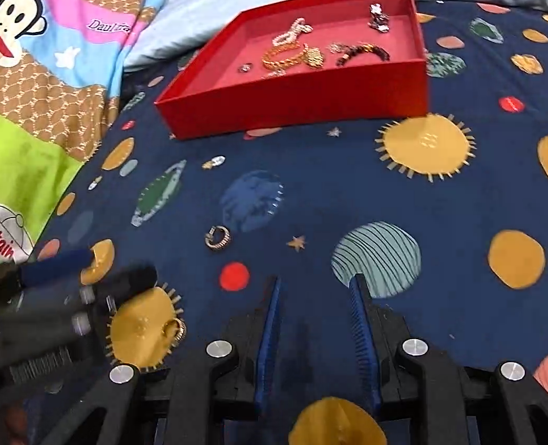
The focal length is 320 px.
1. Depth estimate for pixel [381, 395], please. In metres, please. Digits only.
0.067
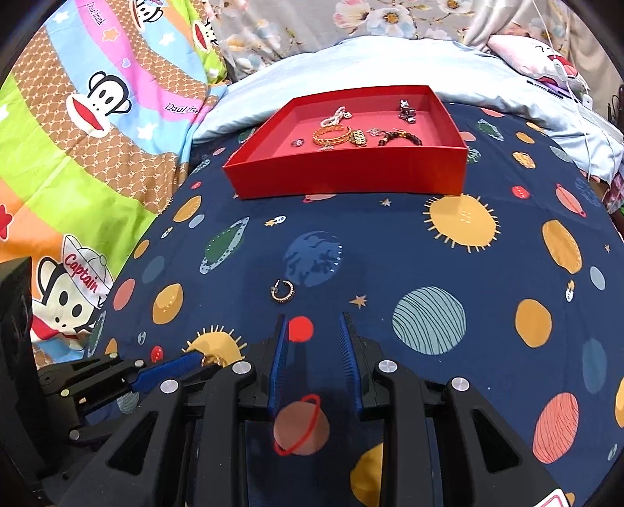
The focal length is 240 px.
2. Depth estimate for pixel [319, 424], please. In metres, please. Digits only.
0.119
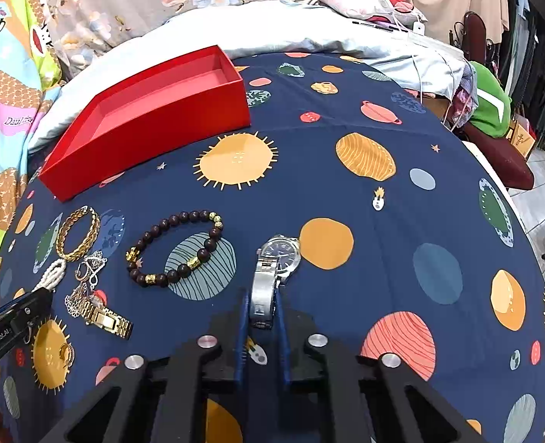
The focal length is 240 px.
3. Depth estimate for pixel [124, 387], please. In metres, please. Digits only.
0.046
